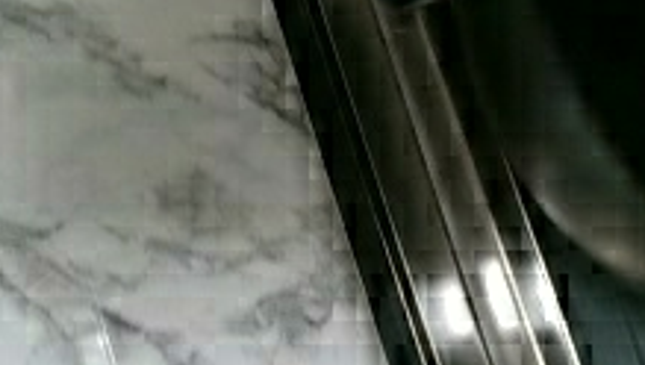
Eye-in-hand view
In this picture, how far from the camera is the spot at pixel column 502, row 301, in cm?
19.9 cm
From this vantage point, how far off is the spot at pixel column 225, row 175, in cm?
22.5 cm
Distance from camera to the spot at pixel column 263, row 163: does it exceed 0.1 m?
yes
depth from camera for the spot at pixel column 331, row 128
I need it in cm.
20.1 cm
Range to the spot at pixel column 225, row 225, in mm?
223 mm
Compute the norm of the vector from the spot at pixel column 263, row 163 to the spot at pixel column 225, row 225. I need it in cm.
1.9 cm
